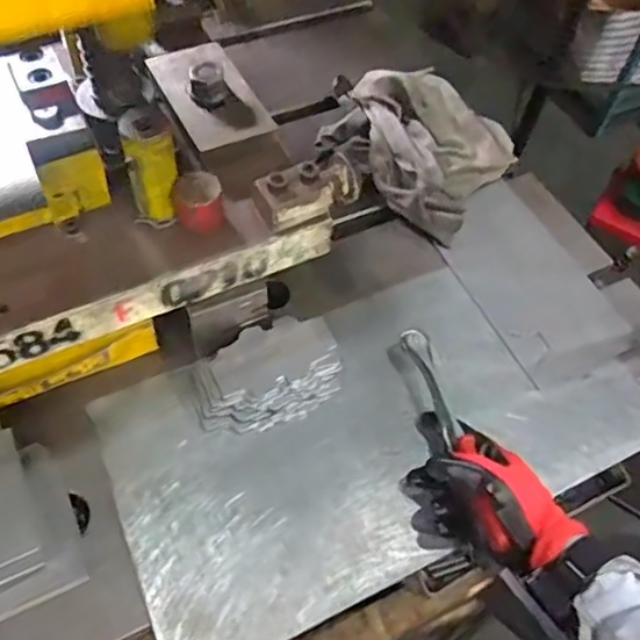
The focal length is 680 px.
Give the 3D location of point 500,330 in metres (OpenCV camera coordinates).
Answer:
(0.189, 0.010, 0.719)

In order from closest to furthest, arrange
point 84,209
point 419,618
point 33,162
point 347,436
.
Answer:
point 33,162
point 84,209
point 347,436
point 419,618

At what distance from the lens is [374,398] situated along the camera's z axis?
668mm

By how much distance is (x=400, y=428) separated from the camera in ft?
2.147

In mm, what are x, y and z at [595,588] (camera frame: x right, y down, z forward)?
(191, 185, 487)

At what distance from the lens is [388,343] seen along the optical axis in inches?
27.28

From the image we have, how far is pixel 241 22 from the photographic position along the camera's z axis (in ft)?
3.123

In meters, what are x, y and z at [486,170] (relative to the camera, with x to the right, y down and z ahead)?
(0.208, -0.187, 0.843)

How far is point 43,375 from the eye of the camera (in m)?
0.615

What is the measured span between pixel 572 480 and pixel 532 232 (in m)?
0.294

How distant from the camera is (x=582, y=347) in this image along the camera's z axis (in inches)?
28.23

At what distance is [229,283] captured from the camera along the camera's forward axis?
0.621 metres

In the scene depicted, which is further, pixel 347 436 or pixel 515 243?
pixel 515 243

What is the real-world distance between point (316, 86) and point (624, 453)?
677 millimetres

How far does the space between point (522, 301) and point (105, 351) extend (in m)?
0.432

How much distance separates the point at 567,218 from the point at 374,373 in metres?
0.330

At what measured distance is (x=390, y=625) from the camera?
1274mm

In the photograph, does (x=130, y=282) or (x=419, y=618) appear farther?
(x=419, y=618)

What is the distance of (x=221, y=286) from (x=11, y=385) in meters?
0.205

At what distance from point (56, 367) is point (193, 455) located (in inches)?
5.80

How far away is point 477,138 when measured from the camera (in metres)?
0.835

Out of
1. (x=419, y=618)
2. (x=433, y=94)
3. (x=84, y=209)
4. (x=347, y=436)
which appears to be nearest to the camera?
(x=84, y=209)

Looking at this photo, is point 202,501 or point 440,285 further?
point 440,285
